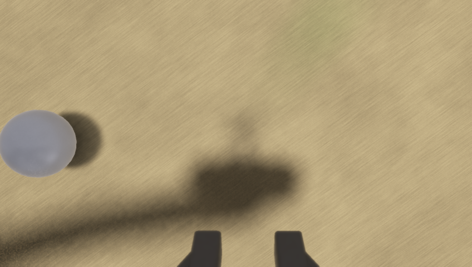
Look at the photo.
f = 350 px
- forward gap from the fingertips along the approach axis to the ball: 0.081 metres
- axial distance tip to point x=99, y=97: 0.127 metres
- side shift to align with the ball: 0.112 metres to the left
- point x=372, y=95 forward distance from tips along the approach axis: 0.128 metres
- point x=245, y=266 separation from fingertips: 0.128 metres
